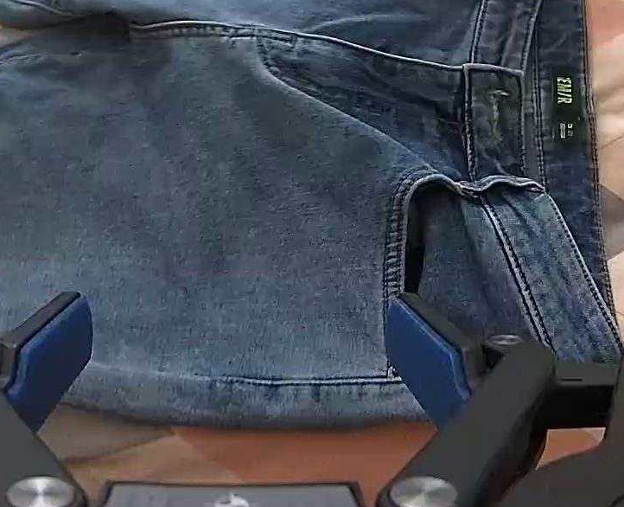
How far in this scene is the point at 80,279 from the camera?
36.9 cm

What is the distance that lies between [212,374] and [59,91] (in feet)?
0.71

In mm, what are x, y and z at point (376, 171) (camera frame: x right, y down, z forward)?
(34, -42, 335)

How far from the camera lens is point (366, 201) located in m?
0.34

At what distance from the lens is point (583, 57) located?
37.2 centimetres

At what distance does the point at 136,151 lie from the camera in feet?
1.26

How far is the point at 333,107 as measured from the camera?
34.4 centimetres

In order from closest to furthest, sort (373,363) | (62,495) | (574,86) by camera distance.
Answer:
(62,495)
(373,363)
(574,86)

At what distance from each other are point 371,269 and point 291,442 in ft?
0.34

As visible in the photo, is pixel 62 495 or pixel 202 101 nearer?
pixel 62 495

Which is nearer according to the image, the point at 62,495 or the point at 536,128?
the point at 62,495

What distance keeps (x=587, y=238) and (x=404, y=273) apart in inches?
4.35

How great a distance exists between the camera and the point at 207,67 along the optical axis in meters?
0.38

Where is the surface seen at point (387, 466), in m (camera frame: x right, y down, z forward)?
(0.043, 0.116, 0.339)

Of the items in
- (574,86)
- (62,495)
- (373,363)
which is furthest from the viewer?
(574,86)

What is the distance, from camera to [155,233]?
37.2 cm

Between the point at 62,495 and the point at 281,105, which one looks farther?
the point at 281,105

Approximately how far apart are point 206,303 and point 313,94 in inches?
5.15

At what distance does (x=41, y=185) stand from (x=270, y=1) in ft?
0.63

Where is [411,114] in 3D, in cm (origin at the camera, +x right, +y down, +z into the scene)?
(5.8, -7.8, 36.3)

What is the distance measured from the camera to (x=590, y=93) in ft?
1.20

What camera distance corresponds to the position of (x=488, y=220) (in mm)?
329

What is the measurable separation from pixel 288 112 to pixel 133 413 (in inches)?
7.37
